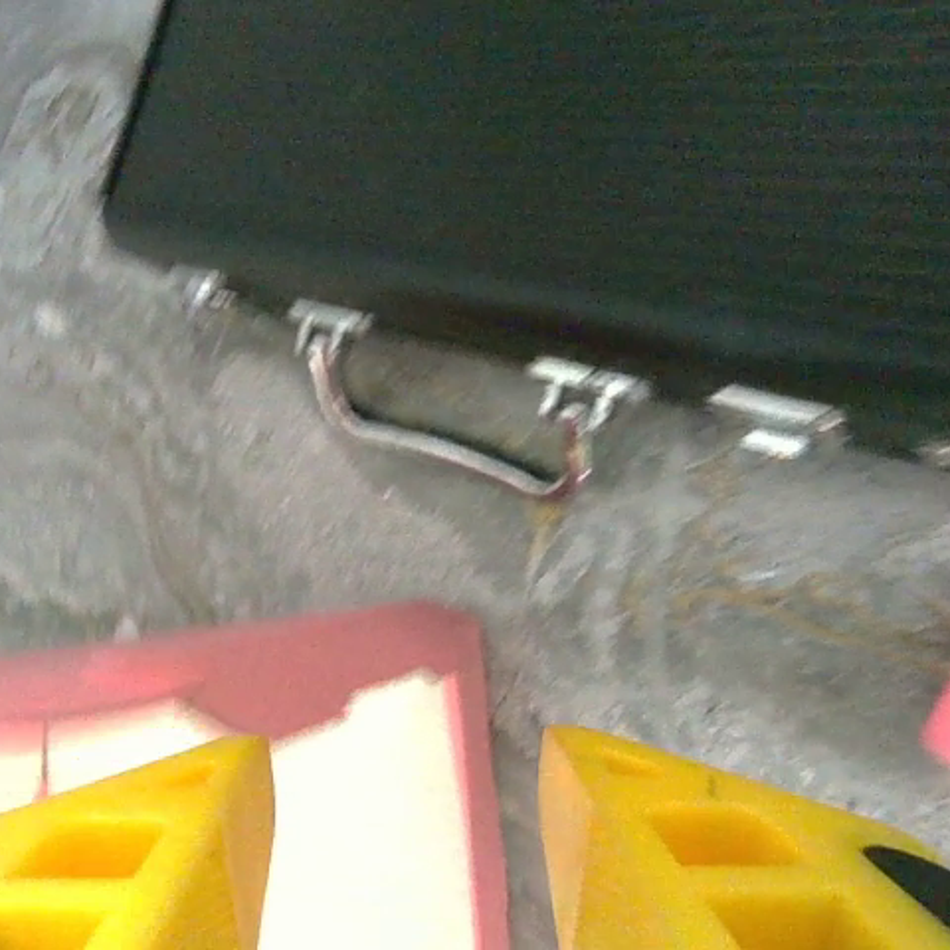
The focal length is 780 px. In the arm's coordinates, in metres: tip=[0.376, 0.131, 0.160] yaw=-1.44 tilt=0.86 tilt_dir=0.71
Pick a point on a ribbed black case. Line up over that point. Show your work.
Ribbed black case: at (755, 192)
Spot straight below the gripper: (687, 708)
Gap right in the image ≈ 0.040 m
Gap up in the image ≈ 0.105 m
Image right, in the arm's axes = (cos(yaw), sin(yaw)) = (cos(-1.44), sin(-1.44)) = (0.130, -0.991)
Image up, in the arm's axes = (-sin(yaw), cos(yaw)) = (0.991, 0.130)
Move = gap right × image right + gap up × image up = 0.040 × (0.130, -0.991) + 0.105 × (0.991, 0.130) = (0.109, -0.026) m
Target = tip + move = (0.376, 0.131) + (0.109, -0.026) = (0.485, 0.105) m
Length of the move = √(0.109² + (-0.026)²) = 0.112 m
Already lined up (within 0.02 m)? 0.112 ≥ 0.02, so no
